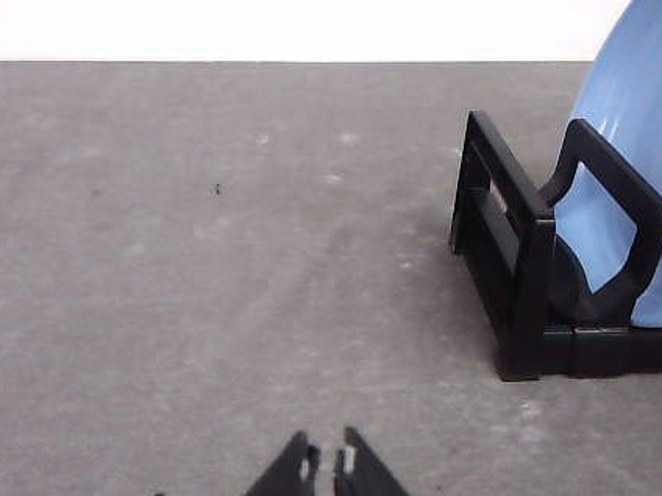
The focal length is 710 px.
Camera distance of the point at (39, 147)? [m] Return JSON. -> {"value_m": 0.517}
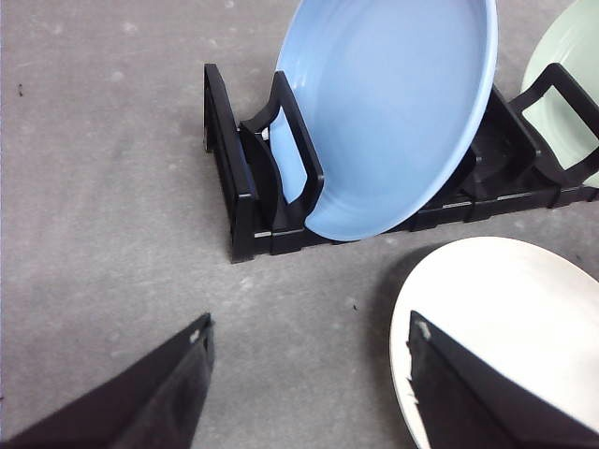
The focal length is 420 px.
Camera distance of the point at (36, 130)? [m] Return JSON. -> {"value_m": 0.339}
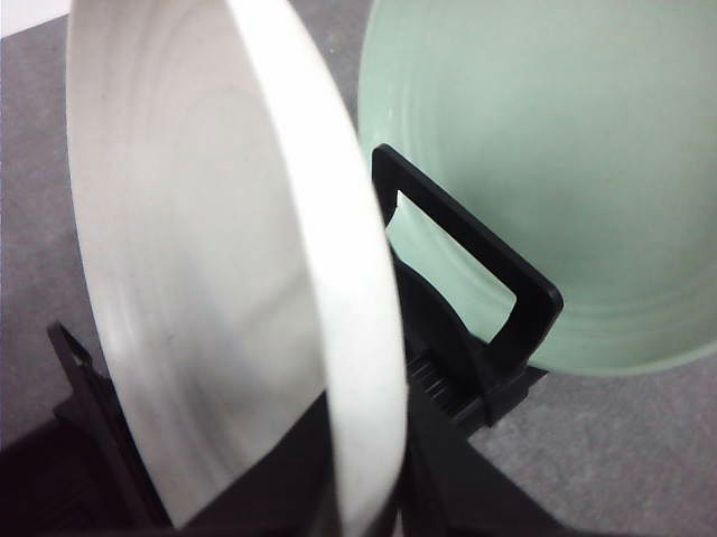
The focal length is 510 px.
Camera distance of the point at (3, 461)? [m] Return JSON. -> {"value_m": 0.211}
